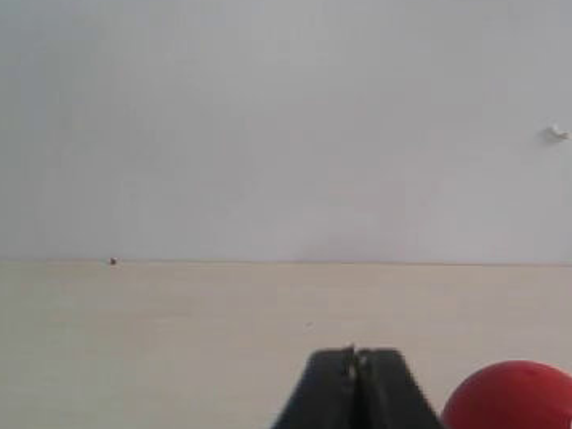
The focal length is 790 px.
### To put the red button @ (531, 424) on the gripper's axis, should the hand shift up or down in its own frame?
down

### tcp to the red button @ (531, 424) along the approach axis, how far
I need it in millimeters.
approximately 231 mm

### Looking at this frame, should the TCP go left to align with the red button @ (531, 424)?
no

